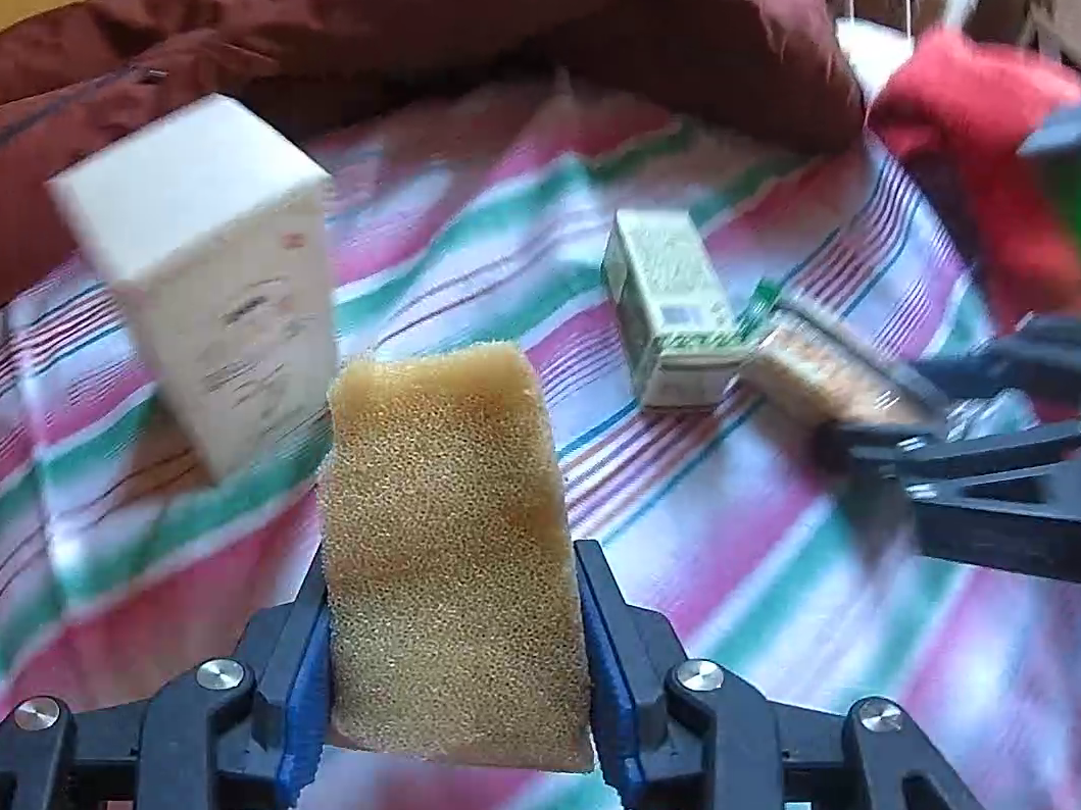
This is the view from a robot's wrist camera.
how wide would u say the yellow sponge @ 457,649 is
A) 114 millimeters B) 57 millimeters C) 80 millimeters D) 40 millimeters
D
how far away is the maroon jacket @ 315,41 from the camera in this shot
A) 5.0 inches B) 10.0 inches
B
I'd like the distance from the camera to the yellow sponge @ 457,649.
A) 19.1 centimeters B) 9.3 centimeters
B
